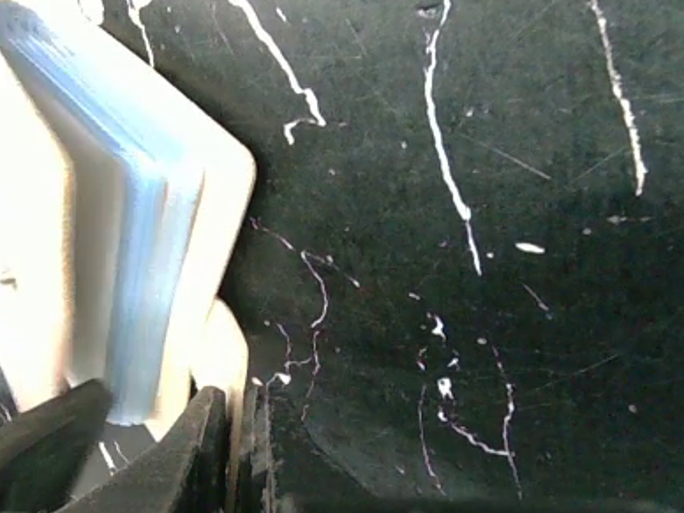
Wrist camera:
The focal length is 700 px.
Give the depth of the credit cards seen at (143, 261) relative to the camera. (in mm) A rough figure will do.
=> 148mm
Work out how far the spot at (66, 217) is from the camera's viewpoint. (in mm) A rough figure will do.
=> 147mm
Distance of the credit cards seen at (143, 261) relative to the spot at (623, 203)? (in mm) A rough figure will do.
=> 94mm
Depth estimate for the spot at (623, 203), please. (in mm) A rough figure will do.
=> 104mm
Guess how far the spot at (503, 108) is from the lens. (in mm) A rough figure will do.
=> 109mm
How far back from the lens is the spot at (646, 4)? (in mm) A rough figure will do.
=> 93mm
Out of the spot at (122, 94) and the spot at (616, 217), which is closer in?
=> The spot at (616, 217)
